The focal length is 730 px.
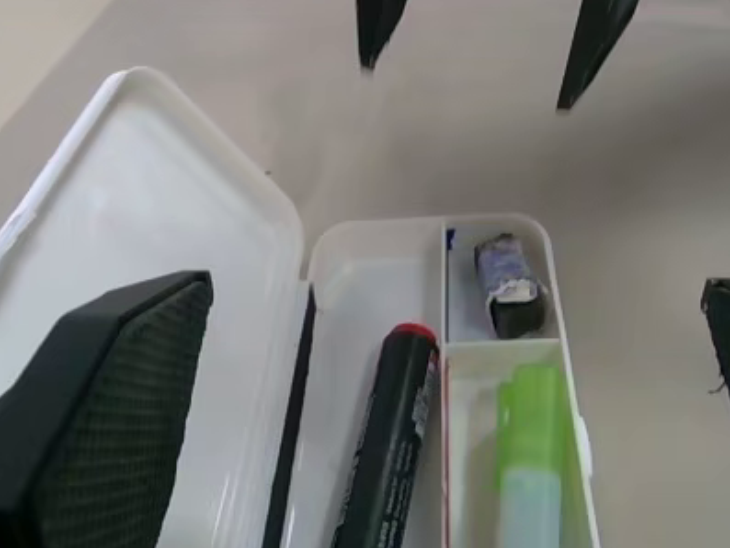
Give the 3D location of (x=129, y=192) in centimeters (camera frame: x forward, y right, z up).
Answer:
(21.5, -6.8, 2.4)

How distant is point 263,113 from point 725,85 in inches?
9.00

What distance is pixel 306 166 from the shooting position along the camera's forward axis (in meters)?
0.34

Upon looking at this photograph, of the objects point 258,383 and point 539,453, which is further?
point 258,383

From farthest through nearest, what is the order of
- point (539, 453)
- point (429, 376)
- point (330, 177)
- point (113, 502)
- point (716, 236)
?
1. point (330, 177)
2. point (716, 236)
3. point (429, 376)
4. point (539, 453)
5. point (113, 502)

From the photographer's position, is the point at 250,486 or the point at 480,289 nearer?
the point at 250,486

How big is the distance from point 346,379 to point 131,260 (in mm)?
81

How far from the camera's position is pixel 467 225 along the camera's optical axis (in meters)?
0.28

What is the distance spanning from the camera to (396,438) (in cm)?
20.9

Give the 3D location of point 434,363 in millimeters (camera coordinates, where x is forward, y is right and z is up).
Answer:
(233, 22, -28)

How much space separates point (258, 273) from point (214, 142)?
47 millimetres

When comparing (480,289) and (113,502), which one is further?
(480,289)

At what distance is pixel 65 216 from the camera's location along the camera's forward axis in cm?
19.3

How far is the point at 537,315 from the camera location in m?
0.24

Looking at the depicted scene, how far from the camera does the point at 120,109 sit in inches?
8.88

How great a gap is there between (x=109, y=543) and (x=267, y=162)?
0.28 meters

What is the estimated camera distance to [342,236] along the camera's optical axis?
0.28 meters

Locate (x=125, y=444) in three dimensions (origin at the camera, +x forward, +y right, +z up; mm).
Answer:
(75, -24, -17)

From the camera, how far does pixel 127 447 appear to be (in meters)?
0.08

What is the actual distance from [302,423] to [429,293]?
0.07 metres

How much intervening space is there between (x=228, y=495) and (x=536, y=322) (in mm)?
112

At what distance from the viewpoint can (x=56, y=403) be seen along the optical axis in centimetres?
6.7

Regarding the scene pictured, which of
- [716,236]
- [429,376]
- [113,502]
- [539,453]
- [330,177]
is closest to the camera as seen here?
[113,502]
